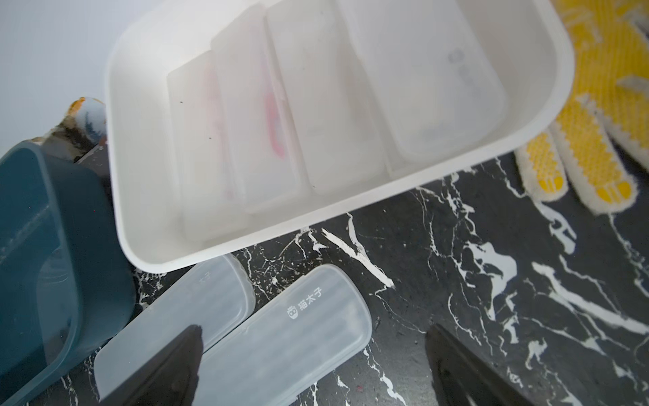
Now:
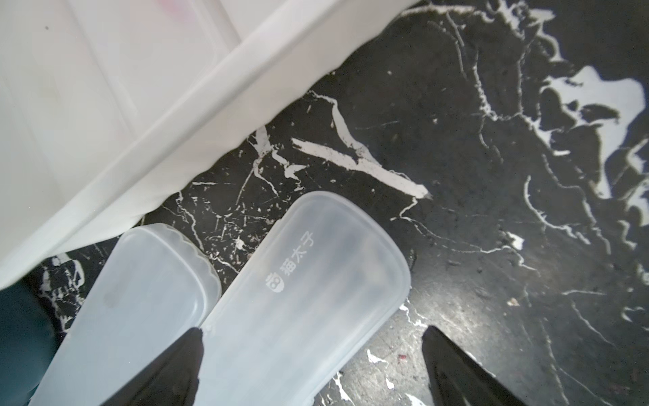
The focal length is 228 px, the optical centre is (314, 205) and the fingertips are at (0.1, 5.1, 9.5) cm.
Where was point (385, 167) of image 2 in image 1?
[372, 262]
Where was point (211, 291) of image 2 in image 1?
[250, 305]
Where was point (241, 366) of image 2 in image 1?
[255, 361]
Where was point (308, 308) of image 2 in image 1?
[307, 334]
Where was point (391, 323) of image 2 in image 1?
[357, 361]
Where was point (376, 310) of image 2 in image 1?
[347, 348]
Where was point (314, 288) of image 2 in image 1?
[314, 323]
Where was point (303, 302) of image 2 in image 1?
[305, 330]
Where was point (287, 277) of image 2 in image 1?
[300, 311]
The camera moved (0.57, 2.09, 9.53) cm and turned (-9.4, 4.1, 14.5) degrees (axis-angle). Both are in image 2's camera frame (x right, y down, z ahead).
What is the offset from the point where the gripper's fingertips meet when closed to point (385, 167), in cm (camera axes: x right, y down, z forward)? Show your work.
In image 1: (372, 262)
Lens distortion: small, but non-square pixels can throw off triangulation
Depth by eye ≈ 12.6 cm
Right of the camera = (x - centre x) * depth / focal length = (385 - 314) * 12.6 / 228 = 3.9 cm
Down from the camera = (y - centre y) * depth / focal length = (167 - 205) * 12.6 / 228 = -2.1 cm
Offset = (right, down, depth) - fingertips = (3.9, -2.1, 12.6) - (0.1, 5.1, 9.5) = (3.8, -7.2, 3.1) cm
Would closing now pinch that exact spot? no
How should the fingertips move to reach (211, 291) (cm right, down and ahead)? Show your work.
In image 1: (250, 305)
Lens distortion: small
With the camera's turn undone = (250, 305) rotated by (9.4, -4.1, -14.5) degrees = (258, 279)
Disparity in x = 258 - 211 = 47 px
Pixels from centre = 258 - 314 = -56 px
Depth = (focal length * move right - pixels from centre * move ahead) / disparity = (228 * 0.57 - (-56) * 9.53) / 47 = (129.96 - (-533.68)) / 47 = 663.64 / 47 = 14.1 cm
Right of the camera ≈ -6.4 cm
Down from the camera ≈ 5.0 cm
Offset = (right, down, depth) - fingertips = (-6.4, 5.0, 14.1) - (0.1, 5.1, 9.5) = (-6.5, -0.1, 4.6) cm
Would closing now pinch that exact spot? no
